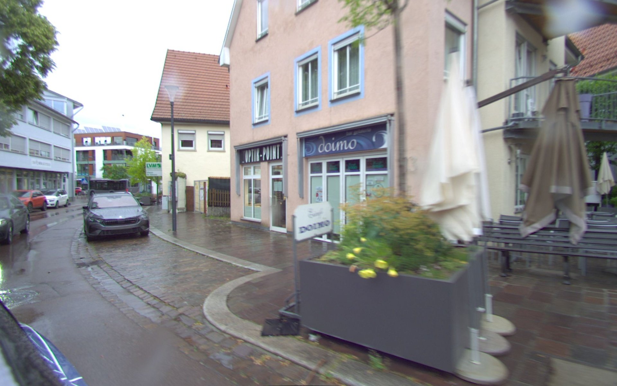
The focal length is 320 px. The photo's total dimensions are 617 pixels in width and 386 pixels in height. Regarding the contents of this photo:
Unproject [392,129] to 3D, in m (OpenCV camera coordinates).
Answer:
(1.89, -1.29, 6.81)

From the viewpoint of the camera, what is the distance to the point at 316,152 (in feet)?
29.1

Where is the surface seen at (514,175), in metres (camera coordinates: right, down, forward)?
(4.86, -0.36, 7.39)

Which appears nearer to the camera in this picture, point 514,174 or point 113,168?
point 514,174

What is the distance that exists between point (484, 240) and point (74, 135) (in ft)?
150

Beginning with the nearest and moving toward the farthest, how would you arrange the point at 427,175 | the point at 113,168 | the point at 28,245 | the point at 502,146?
the point at 427,175 < the point at 502,146 < the point at 28,245 < the point at 113,168

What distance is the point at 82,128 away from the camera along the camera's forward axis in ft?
124

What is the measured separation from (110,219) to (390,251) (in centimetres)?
841

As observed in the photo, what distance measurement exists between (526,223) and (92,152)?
3112 inches

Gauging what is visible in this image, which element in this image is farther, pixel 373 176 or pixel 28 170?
pixel 28 170

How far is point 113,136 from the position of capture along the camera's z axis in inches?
2705

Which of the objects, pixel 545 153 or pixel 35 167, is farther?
pixel 35 167

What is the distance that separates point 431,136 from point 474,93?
4201mm

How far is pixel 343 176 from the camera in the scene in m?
8.28

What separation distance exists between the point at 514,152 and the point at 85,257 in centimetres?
1096

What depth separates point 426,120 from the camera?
251 inches

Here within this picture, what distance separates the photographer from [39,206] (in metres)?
22.9

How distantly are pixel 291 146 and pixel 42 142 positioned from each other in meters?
31.5

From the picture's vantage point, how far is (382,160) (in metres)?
7.35

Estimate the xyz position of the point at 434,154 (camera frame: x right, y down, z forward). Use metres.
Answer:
(2.59, -0.72, 6.35)

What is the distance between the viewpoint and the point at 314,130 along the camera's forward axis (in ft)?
29.5

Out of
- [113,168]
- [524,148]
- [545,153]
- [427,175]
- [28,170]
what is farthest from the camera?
[113,168]

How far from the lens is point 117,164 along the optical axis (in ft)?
219
